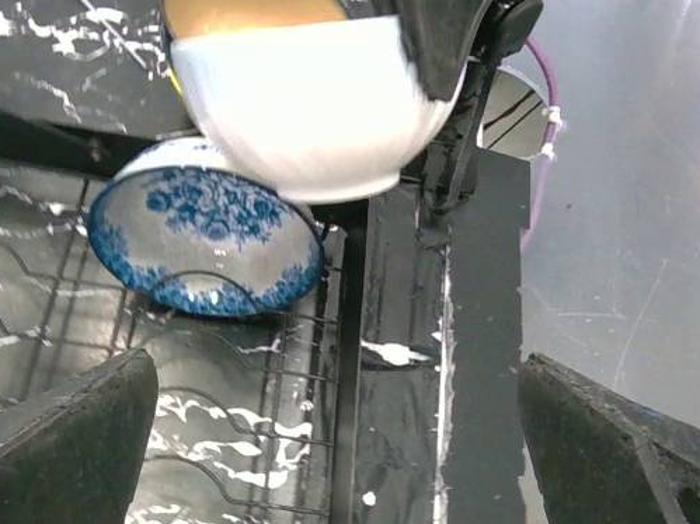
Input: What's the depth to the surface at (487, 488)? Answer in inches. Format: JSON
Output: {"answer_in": 14}
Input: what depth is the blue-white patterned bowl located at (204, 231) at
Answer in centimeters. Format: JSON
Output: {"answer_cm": 36}
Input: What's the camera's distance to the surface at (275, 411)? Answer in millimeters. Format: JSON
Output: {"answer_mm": 346}
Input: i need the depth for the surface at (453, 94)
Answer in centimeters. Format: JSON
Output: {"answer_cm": 21}
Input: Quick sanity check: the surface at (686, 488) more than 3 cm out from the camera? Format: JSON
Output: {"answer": true}
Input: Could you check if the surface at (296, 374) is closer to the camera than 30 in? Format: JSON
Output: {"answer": true}
